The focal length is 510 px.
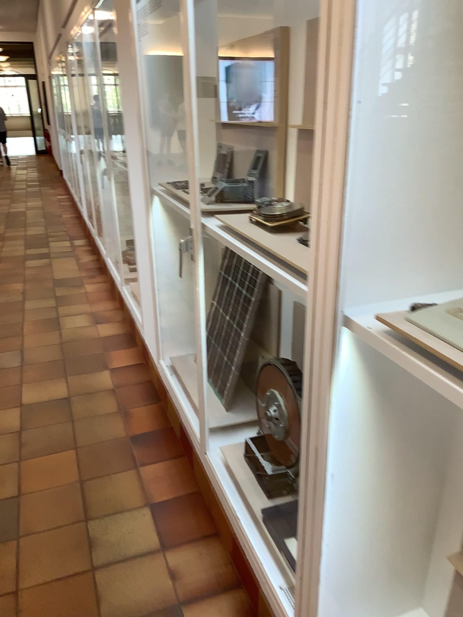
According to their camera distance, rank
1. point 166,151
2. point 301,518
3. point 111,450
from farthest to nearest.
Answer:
1. point 166,151
2. point 111,450
3. point 301,518

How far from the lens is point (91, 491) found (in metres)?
2.19

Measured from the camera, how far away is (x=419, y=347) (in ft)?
2.64

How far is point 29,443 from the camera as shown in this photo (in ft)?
8.22

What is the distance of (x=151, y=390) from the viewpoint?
2.96 m

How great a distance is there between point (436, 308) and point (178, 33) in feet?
6.50

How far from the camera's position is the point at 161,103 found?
2.56m

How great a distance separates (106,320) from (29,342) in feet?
1.90

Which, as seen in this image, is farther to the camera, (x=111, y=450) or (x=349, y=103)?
(x=111, y=450)

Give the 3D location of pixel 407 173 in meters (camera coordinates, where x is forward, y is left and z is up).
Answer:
(0.98, -0.34, 0.24)

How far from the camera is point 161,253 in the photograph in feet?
8.92

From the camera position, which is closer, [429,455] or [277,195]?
[429,455]

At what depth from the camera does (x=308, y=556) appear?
4.15 feet

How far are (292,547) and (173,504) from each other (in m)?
0.70

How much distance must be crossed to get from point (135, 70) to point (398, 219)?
6.61ft

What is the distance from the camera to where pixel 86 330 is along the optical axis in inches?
147

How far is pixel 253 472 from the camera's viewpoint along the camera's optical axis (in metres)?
1.98

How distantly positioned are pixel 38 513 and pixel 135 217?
160 centimetres

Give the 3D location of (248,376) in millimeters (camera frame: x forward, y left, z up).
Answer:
(2549, -89, -368)

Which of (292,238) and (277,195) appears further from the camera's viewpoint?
(277,195)

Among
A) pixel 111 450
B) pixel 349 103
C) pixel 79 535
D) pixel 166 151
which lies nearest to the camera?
pixel 349 103

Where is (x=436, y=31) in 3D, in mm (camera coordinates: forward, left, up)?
(899, -360, 473)

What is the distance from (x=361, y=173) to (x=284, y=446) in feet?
3.89
